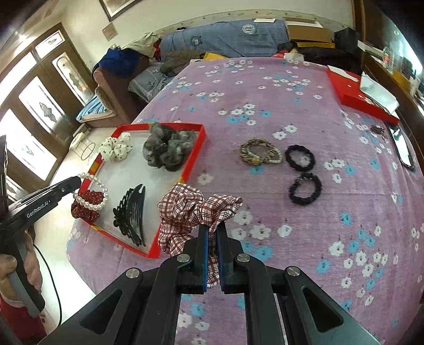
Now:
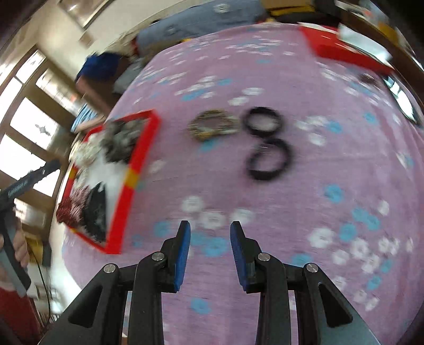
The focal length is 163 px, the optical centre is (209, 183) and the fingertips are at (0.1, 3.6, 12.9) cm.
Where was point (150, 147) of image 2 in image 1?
[197, 160]
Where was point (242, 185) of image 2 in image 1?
[284, 206]
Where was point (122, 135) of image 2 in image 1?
[175, 143]
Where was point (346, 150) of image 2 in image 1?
[356, 187]
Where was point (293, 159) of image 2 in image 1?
[321, 191]
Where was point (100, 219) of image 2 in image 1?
[136, 221]
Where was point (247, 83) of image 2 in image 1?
[284, 119]
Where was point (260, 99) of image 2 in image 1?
[295, 137]
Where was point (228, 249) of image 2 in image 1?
[271, 255]
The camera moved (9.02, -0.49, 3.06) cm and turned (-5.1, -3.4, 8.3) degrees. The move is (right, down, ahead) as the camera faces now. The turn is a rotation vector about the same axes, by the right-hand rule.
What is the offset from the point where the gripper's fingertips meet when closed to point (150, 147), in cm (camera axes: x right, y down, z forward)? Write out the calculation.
Same point in image 1: (197, 160)
Lens distortion: too large to triangulate
Depth ≈ 27.5 cm
Right of the camera ≈ -10.6 cm
Down from the camera ≈ -6.4 cm
Offset = (right, down, depth) - fingertips = (-10.6, -6.4, 27.5) - (0.1, 3.6, 12.9) = (-10.7, -10.0, 14.6) cm
Between the fingers? no
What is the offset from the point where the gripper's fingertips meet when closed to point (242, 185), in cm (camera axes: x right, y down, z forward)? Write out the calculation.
Same point in image 1: (284, 206)
Lens distortion: too large to triangulate
Depth ≈ 18.9 cm
Right of the camera = (x - centre x) · depth / focal length = (242 - 209) · 18.9 / 163 = 3.8 cm
Down from the camera = (y - centre y) · depth / focal length = (185 - 183) · 18.9 / 163 = 0.2 cm
Offset = (right, down, depth) - fingertips = (3.8, 0.2, 18.9) - (0.1, 3.6, 12.9) = (3.7, -3.4, 6.0) cm
Between the fingers? no
